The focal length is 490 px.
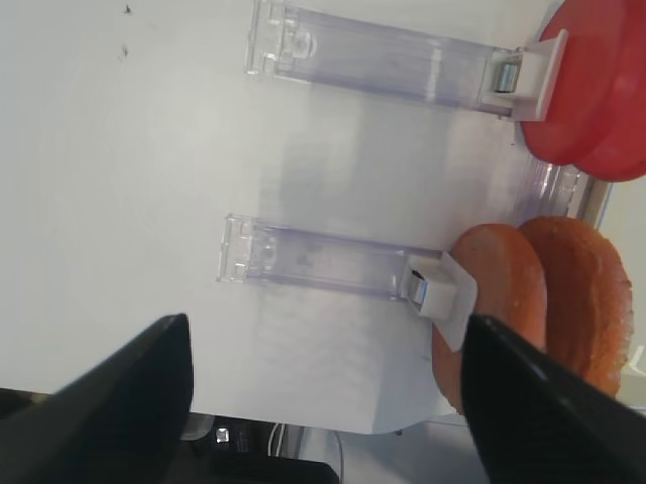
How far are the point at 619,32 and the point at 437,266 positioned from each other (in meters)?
0.14

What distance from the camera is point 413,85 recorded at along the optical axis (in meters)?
0.27

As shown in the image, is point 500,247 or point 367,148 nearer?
point 500,247

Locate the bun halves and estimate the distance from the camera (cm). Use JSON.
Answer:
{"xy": [535, 304], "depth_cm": 20.3}

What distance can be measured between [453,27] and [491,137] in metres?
0.06

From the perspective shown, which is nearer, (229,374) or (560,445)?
(560,445)

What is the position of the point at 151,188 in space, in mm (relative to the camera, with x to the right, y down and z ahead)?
(-95, -17, 274)

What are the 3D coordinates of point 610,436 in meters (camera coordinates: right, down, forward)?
(0.039, 0.030, 0.069)

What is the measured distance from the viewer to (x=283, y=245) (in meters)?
0.29

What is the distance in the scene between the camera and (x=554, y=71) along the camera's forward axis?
22.8 centimetres

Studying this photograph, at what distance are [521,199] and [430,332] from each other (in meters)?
0.10

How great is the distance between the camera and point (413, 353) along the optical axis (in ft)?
1.01

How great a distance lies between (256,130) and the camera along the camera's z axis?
270 millimetres

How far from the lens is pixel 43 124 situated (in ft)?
0.86

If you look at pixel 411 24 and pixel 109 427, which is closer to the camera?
pixel 109 427

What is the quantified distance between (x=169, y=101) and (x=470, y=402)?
0.22m

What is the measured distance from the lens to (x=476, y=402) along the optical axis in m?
0.11

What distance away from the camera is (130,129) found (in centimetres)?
26.6
